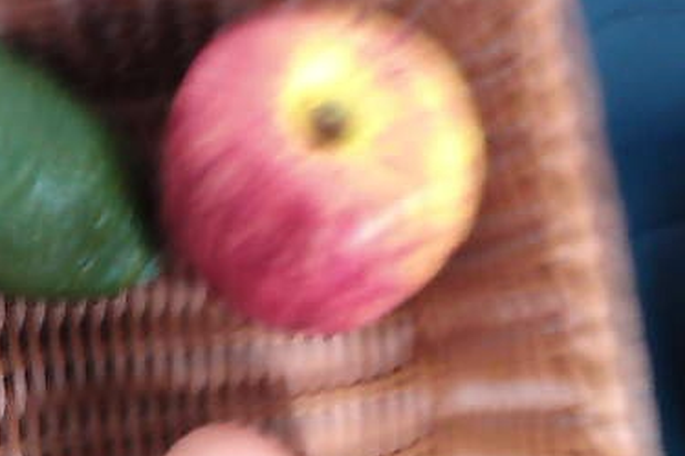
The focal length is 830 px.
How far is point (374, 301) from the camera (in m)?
0.18
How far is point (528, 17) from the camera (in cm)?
19.3
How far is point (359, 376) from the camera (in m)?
0.24
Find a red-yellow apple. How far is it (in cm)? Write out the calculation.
Pixel: (323, 152)
Edge pixels: (323, 4), (323, 330)
Size in the image = 330 − 4 = 326 px
Real size ≈ 7.2 cm
Distance from the camera = focal length × real size ÷ size in the image = 830 × 7.2 ÷ 326 = 18.3 cm
